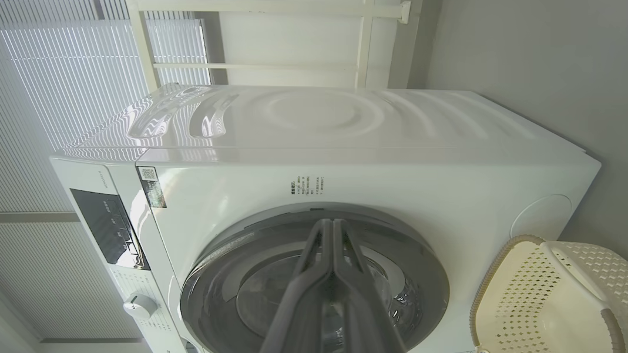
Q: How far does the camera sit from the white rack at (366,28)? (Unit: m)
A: 1.174 m
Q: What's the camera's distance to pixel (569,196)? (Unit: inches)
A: 17.7 in
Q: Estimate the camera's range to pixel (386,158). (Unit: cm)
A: 42.2 cm
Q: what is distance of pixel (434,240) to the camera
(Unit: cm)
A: 47.8 cm
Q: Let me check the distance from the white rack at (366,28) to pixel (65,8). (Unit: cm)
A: 118.1 cm
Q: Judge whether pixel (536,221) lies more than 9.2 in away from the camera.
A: yes
